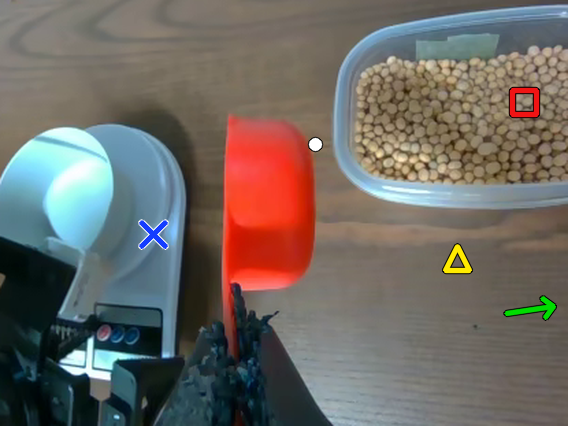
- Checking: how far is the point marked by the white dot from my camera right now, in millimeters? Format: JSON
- {"value_mm": 370}
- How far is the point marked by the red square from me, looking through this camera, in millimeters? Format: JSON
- {"value_mm": 291}
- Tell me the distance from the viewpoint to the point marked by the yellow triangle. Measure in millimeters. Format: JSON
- {"value_mm": 327}
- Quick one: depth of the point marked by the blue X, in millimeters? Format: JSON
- {"value_mm": 349}
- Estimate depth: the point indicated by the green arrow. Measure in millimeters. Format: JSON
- {"value_mm": 308}
